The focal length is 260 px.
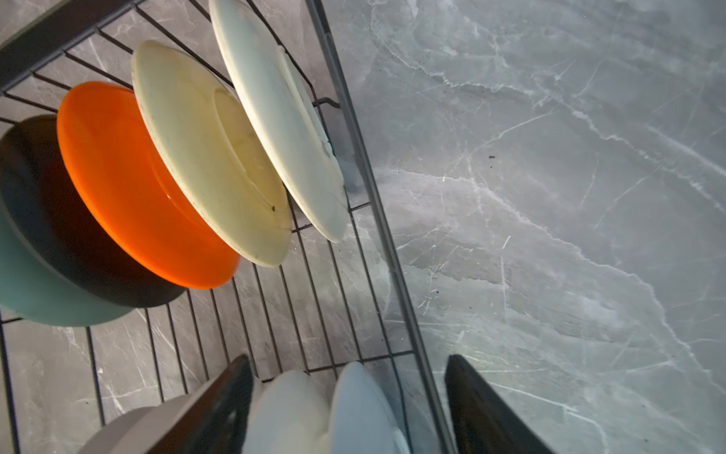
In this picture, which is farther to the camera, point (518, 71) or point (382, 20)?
point (382, 20)

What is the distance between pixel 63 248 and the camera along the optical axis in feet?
0.428

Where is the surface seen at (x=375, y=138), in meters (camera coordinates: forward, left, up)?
(0.247, -0.011, 0.079)

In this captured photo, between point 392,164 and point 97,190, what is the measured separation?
202mm

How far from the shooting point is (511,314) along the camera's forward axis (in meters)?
0.221

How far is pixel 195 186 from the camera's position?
11.8 cm

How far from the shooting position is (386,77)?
0.805 ft

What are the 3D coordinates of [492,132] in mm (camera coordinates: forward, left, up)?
(226, -110, 76)

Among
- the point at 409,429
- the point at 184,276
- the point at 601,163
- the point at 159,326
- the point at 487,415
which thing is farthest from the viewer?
the point at 159,326

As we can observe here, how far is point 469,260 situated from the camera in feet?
0.749

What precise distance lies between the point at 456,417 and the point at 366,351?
0.529 feet

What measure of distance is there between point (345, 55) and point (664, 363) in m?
0.349

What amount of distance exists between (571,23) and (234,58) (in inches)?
10.46

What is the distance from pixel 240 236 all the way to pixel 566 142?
0.251 m

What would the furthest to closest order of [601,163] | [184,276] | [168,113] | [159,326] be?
[159,326], [601,163], [184,276], [168,113]

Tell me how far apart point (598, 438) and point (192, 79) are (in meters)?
0.358

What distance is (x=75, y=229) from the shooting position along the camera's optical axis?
0.134m

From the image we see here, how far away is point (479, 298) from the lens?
226 millimetres

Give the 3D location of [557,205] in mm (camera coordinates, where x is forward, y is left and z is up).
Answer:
(216, -155, 16)

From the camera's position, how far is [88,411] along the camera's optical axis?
31.5cm

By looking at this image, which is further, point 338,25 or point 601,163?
point 338,25

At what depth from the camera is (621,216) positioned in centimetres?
20.7

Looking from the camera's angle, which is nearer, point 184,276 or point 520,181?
point 184,276
